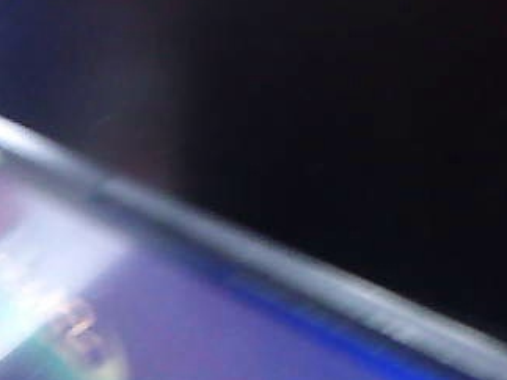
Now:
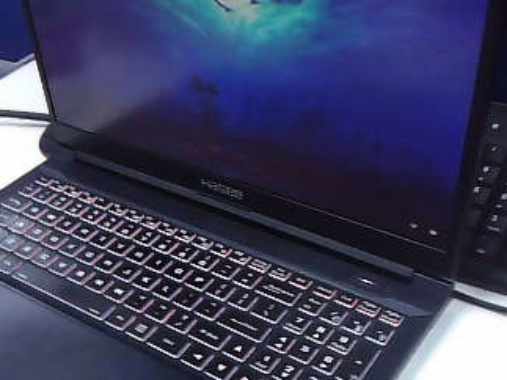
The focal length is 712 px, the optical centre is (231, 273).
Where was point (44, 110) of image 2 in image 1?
out of view
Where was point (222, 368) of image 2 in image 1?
out of view
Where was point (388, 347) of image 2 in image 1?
out of view
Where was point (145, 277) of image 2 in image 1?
out of view
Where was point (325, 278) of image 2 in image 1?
out of view
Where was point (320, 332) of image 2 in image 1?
out of view
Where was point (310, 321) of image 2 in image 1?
out of view
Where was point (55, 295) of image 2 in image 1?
out of view
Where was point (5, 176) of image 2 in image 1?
out of view
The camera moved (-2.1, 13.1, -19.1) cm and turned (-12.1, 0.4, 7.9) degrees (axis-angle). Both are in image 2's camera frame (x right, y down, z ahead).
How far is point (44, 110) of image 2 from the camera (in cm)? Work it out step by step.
Same point in image 1: out of view, so can't triangulate
Depth by eye ≈ 72.7 cm
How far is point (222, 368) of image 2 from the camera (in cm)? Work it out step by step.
Same point in image 1: out of view, so can't triangulate
Depth by eye ≈ 42.6 cm
